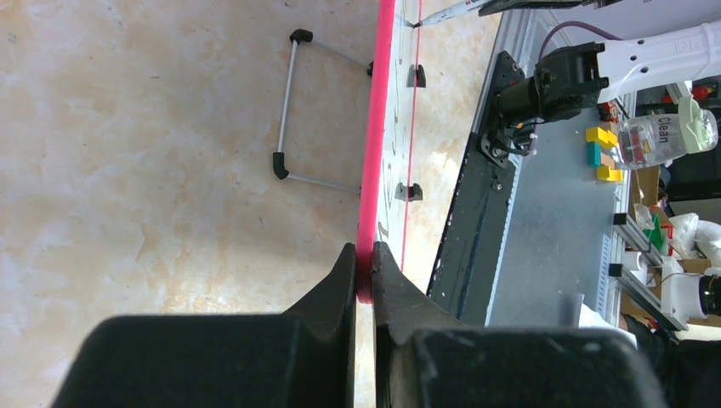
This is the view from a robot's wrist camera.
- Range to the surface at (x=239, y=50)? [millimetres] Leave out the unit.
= 338
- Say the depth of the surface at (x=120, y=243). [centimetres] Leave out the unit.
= 26.8
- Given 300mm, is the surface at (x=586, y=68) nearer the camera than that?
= Nope.
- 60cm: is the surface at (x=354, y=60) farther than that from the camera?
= Nope.
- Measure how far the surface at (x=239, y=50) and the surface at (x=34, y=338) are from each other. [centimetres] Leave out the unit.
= 27.0
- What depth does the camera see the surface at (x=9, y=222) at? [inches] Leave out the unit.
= 9.2
